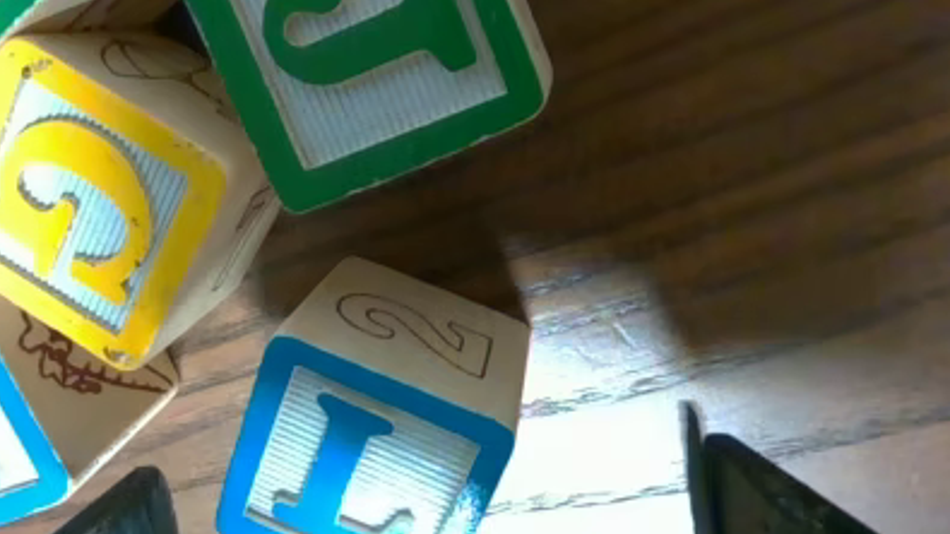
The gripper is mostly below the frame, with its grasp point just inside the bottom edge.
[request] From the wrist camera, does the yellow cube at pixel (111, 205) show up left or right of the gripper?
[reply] left
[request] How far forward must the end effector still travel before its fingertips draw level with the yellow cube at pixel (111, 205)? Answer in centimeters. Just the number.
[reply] 1.0
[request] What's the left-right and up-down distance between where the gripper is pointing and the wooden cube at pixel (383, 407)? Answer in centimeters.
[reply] 0.3 to the left, then 1.7 up
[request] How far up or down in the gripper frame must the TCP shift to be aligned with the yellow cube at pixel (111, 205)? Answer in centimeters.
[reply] 3.7 up
